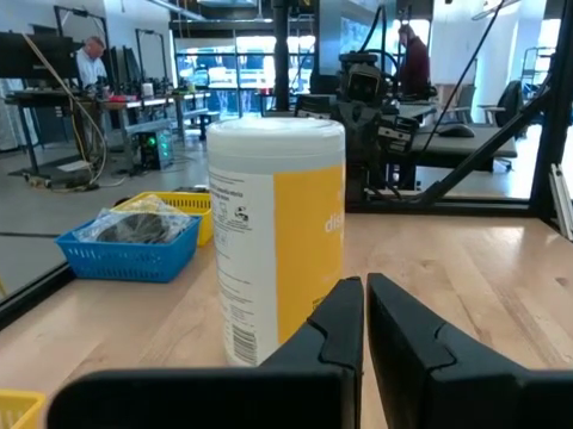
Q: What's the distance from my viewpoint to pixel (x=369, y=187)?
A: 758 mm
Q: How far off is pixel (x=180, y=280) from whoever took this picture?
A: 517 mm
Q: the depth at pixel (x=50, y=390)?
A: 345 mm
Q: How far does the camera sit from pixel (x=379, y=255)?
A: 559 mm
